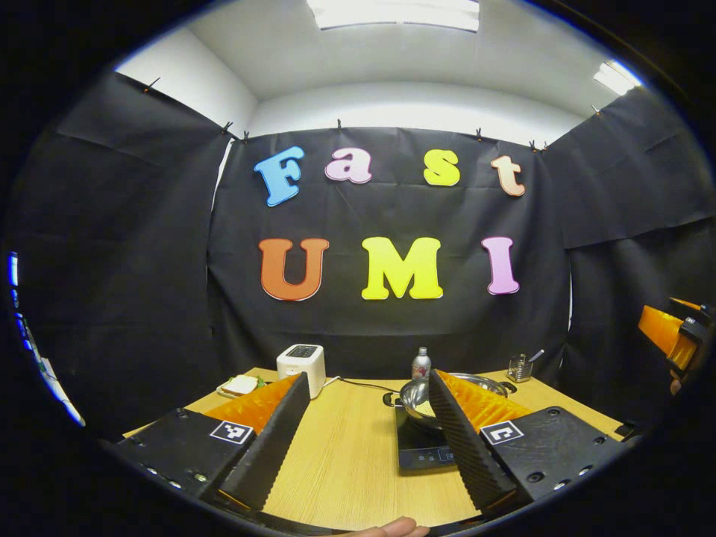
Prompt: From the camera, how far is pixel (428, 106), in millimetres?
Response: Around 1318 millimetres.

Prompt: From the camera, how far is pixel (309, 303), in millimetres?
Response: Around 975 millimetres.

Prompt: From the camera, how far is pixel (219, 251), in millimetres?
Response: Around 985 millimetres.

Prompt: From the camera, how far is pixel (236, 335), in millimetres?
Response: Around 934 millimetres.

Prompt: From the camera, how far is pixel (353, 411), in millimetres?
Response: Around 566 millimetres.

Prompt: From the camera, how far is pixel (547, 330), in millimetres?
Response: Around 824 millimetres.

